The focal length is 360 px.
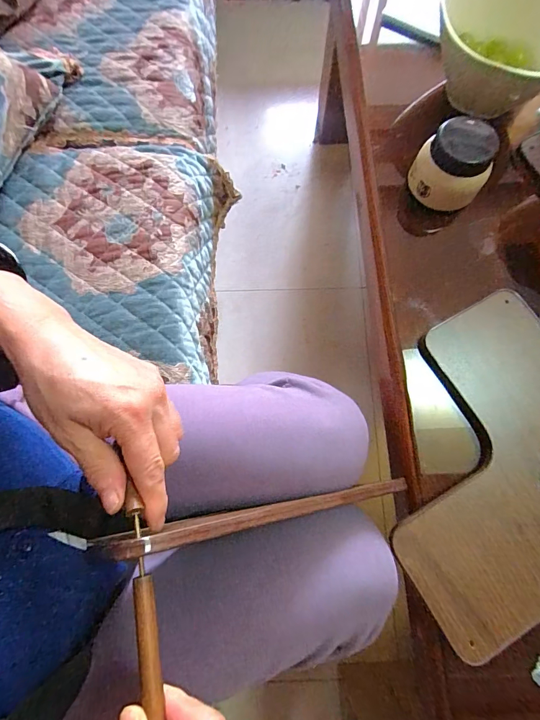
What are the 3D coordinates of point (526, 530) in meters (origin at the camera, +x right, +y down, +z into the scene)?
(0.242, 0.161, 0.344)

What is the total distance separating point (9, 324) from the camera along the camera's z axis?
0.741ft

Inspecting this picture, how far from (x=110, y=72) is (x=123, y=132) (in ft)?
0.402

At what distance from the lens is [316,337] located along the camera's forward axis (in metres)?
0.900

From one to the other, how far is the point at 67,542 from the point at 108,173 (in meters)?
0.513

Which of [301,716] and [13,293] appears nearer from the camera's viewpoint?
[13,293]

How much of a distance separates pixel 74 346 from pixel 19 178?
1.571 feet

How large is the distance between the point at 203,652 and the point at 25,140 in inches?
27.05

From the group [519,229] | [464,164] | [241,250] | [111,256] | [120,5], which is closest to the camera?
[464,164]

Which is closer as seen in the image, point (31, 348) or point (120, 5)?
point (31, 348)

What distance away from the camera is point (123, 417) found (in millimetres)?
221

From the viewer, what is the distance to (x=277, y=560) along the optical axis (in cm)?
30.6

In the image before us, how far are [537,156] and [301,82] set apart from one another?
94.3 cm

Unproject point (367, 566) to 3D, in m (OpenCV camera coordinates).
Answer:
(0.082, 0.175, 0.309)

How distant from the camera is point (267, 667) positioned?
29.4 cm

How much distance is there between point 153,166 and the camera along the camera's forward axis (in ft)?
1.829

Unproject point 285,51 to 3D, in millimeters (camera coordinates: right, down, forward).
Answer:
(53, -1032, 1215)

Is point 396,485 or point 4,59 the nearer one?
point 396,485

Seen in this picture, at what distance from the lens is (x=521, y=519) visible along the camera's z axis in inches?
13.65

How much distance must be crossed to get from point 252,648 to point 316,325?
0.709 metres

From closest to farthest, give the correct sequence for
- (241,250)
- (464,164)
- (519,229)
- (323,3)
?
(464,164) → (519,229) → (241,250) → (323,3)

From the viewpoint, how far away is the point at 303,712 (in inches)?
27.35

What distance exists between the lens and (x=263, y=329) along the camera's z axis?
905mm
